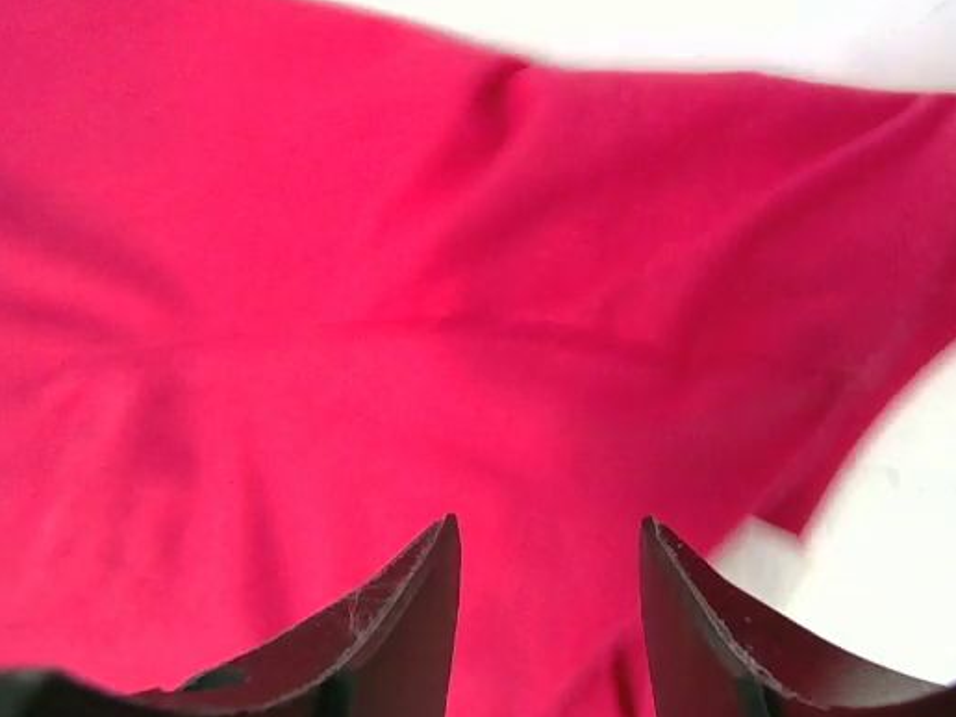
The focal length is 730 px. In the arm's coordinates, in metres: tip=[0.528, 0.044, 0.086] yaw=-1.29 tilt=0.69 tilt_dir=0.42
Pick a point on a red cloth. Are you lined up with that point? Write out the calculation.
Red cloth: pixel (327, 280)
Spot straight below the gripper: (569, 480)
Gap right in the image ≈ -0.068 m
Gap up in the image ≈ 0.055 m
Image right, in the arm's axes = (cos(yaw), sin(yaw)) = (cos(-1.29), sin(-1.29)) = (0.277, -0.961)
Image up, in the arm's axes = (-sin(yaw), cos(yaw)) = (0.961, 0.277)
Move = gap right · image right + gap up · image up = -0.068 · (0.277, -0.961) + 0.055 · (0.961, 0.277) = (0.034, 0.081) m
Target = tip + move = (0.528, 0.044) + (0.034, 0.081) = (0.562, 0.125) m
Distance to move = √(0.034² + 0.081²) = 0.088 m
Lined up (within 0.02 m)? 0.088 ≥ 0.02, so no
